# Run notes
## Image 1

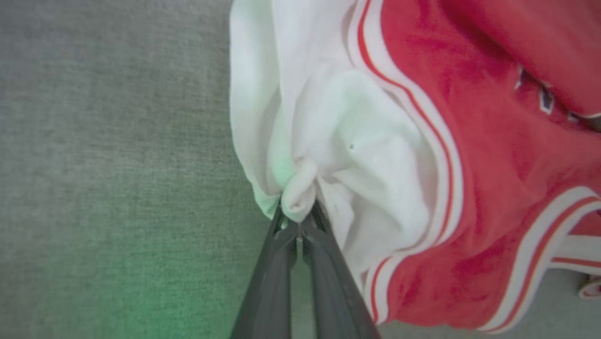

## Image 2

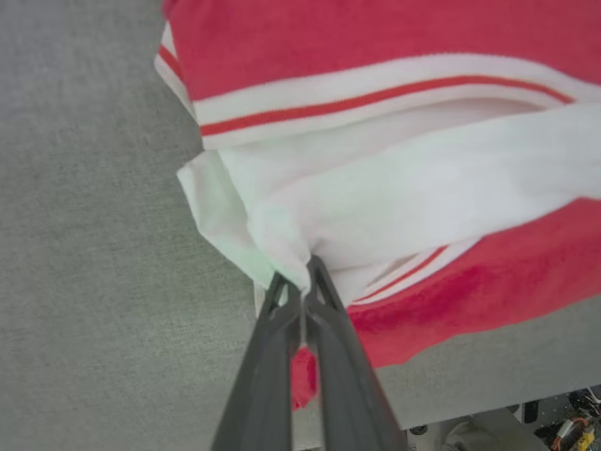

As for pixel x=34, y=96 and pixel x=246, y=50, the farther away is pixel x=34, y=96.
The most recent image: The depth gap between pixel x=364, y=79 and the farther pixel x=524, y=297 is 46 mm.
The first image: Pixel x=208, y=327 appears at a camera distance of 90 mm.
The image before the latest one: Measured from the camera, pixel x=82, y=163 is 78 mm away.
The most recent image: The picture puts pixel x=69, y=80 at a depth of 128 mm.
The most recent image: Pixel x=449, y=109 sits 120 mm from the camera.
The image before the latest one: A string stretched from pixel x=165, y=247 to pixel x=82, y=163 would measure 41 mm.
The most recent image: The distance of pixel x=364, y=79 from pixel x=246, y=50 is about 43 mm.
